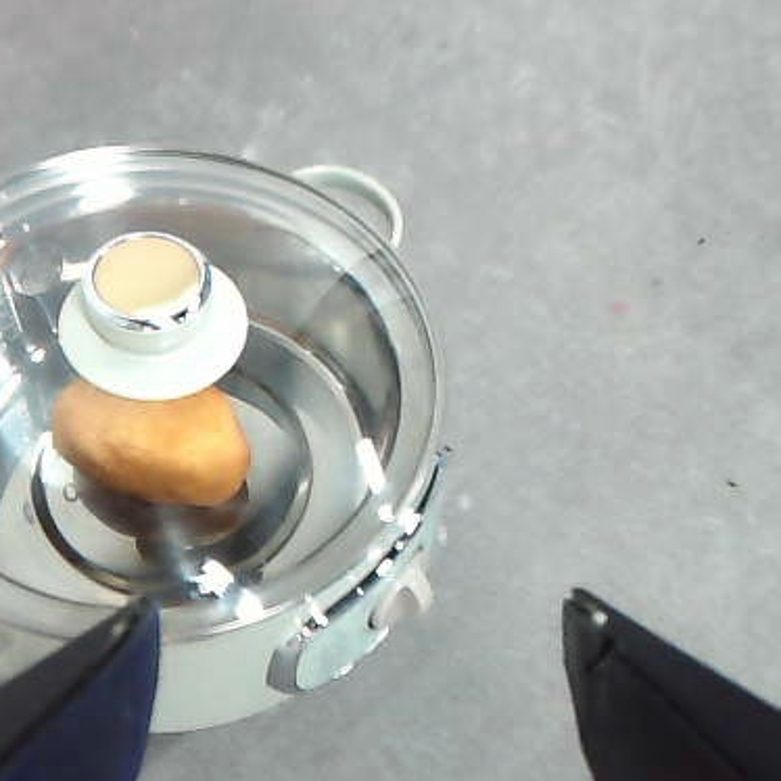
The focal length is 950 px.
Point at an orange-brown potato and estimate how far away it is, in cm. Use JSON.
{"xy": [176, 452], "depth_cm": 41.9}
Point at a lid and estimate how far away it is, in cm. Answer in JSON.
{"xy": [145, 274], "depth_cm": 34.5}
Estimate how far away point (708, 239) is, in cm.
64.4
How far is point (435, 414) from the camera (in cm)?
39.5
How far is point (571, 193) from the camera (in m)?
0.656
